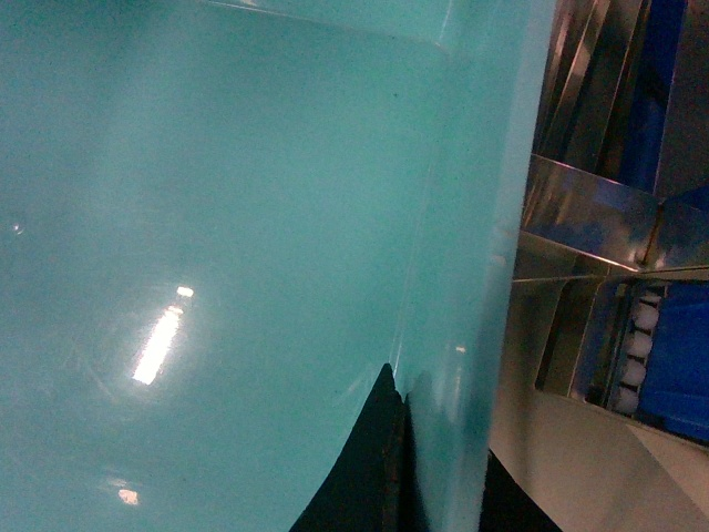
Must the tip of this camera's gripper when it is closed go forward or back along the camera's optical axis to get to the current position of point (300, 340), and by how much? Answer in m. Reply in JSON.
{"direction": "forward", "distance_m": 0.051}

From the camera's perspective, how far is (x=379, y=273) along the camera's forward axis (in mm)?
155

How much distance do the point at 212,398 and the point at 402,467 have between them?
0.09 m

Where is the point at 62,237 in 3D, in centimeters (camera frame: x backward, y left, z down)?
(-16.7, 11.4, -1.4)

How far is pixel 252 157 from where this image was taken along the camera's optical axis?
0.543 ft

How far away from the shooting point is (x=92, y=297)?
0.16 metres

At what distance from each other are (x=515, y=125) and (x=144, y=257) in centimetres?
14.2

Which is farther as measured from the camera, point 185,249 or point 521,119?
point 185,249

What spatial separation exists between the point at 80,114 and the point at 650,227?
0.832 ft

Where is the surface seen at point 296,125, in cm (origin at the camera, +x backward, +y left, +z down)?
(-16.6, 2.5, -5.5)

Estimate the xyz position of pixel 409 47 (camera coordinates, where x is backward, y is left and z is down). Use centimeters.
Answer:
(-16.7, -1.7, -8.6)

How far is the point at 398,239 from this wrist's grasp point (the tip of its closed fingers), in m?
0.07

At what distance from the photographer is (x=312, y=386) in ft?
0.49

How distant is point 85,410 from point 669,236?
0.25m

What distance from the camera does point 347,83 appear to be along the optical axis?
16.7cm

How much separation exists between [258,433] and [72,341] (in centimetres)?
7.6

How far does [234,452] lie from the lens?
148 millimetres

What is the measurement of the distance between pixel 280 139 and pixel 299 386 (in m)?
0.09

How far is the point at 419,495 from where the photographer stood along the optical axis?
7.7 centimetres

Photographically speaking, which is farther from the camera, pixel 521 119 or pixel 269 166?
pixel 269 166

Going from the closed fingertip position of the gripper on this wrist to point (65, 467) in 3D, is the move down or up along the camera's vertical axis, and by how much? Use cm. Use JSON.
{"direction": "down", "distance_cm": 4.4}

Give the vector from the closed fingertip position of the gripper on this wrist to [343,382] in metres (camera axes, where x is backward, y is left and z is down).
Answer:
(-0.049, 0.015, 0.014)

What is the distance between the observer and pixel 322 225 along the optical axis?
0.521 ft

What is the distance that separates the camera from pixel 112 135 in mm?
173

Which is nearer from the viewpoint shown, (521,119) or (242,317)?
(521,119)
